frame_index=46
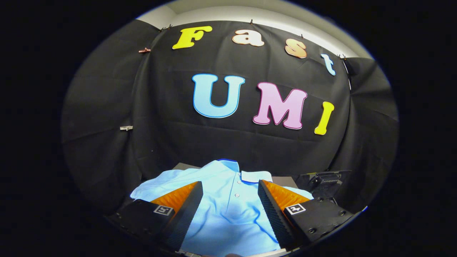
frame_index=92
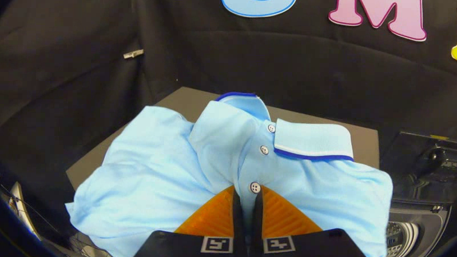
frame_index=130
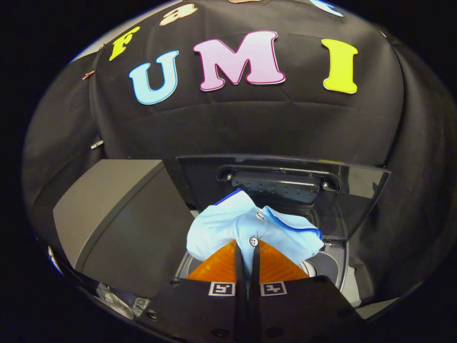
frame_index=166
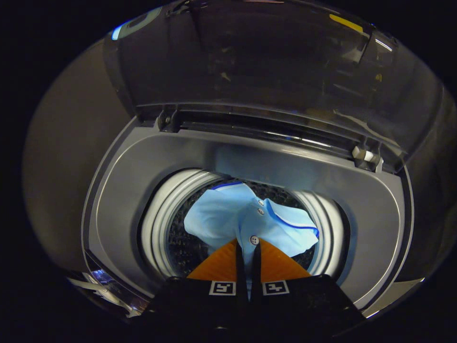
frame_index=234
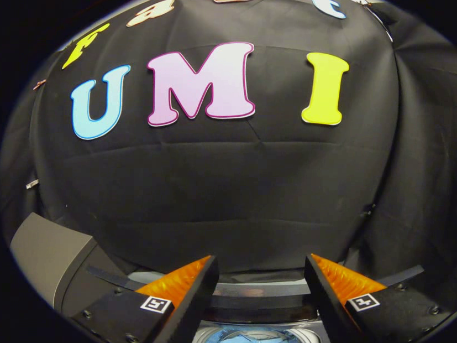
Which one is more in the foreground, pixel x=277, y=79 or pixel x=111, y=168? pixel x=277, y=79
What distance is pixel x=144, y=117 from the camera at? 470mm
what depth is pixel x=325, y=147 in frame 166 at 165mm
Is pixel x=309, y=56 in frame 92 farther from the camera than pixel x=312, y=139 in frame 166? yes
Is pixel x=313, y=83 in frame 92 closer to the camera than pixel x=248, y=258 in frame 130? no
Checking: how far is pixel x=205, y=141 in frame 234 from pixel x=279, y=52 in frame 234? 369mm
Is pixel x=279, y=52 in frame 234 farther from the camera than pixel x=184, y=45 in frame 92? no
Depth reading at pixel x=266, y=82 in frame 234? 416mm
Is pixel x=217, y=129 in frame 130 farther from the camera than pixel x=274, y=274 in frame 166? yes
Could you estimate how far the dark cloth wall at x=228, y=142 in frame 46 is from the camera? 756mm
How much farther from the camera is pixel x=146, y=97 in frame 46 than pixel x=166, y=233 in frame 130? 378mm
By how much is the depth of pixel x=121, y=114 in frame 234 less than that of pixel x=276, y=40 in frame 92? 122mm
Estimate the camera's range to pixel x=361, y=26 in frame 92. 399mm
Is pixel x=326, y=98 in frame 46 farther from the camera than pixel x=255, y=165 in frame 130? yes
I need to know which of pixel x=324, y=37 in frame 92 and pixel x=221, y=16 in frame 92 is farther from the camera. pixel x=221, y=16 in frame 92
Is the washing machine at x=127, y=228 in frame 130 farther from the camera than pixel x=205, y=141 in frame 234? no
